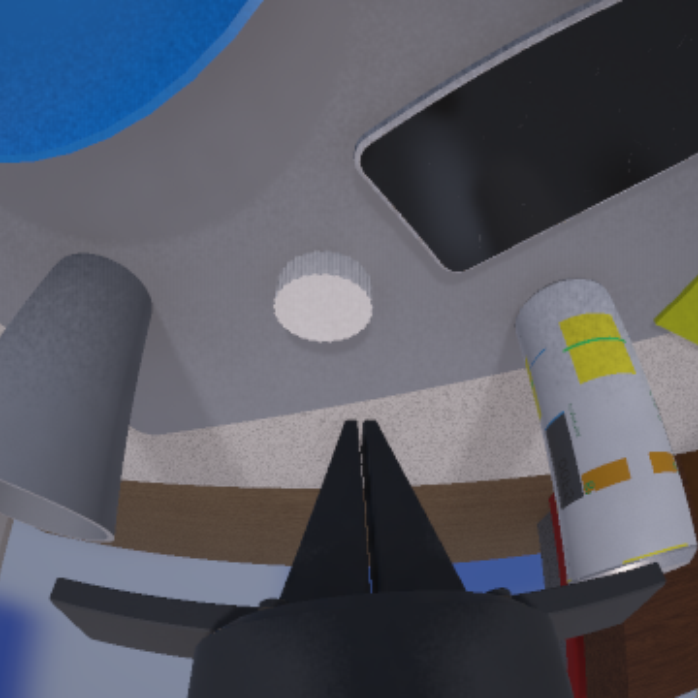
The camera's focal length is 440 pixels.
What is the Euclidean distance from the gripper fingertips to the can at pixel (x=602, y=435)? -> 9.2 cm
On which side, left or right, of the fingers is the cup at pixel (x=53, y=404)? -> left
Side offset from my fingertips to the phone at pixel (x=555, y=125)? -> 6.8 cm right
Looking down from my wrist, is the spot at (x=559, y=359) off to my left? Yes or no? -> no
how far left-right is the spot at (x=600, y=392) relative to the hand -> 9.5 cm right
